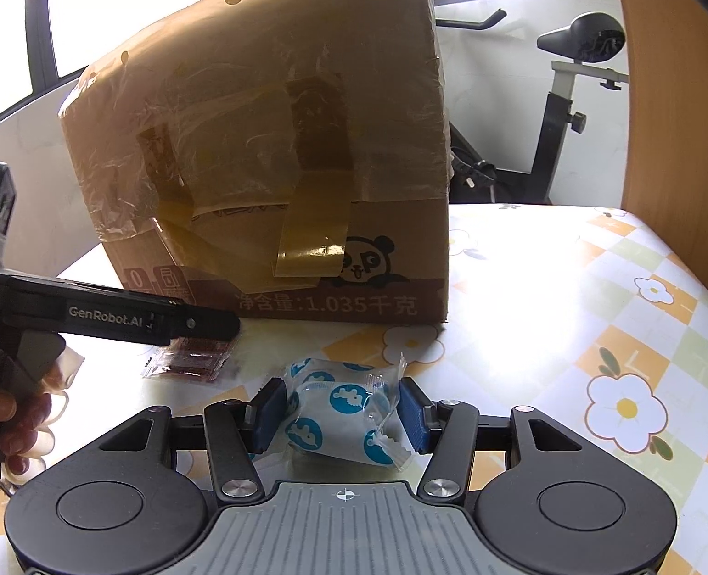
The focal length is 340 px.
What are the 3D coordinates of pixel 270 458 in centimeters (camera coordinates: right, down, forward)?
(-3.7, 7.6, 13.6)

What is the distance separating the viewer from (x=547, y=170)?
2.476ft

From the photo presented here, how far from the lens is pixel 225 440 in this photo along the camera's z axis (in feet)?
0.234

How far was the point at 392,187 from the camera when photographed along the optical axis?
0.174 m

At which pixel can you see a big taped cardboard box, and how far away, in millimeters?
(266, 170), 180 millimeters

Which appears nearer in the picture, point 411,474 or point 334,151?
point 411,474

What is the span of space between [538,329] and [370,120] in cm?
16.7

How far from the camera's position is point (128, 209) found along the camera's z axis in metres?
0.214

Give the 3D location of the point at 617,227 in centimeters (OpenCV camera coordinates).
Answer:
(31.4, -7.6, 31.4)

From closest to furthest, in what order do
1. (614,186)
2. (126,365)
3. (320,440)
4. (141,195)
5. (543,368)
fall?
(320,440), (543,368), (141,195), (126,365), (614,186)

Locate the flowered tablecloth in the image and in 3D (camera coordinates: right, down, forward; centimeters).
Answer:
(587, 308), at (17.4, 1.3, 21.2)

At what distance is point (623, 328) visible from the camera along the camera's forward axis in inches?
7.37

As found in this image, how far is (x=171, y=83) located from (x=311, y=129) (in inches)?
3.66

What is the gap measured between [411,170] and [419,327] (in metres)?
0.105

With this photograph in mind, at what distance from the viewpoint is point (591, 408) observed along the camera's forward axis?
146 mm

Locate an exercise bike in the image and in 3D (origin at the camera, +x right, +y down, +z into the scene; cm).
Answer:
(564, 83), at (50.3, -49.7, 59.5)

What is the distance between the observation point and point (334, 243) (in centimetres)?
15.2

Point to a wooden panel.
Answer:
[670,102]

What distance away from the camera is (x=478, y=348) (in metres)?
0.201

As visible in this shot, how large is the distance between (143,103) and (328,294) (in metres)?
0.179

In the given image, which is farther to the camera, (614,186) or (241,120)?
(614,186)
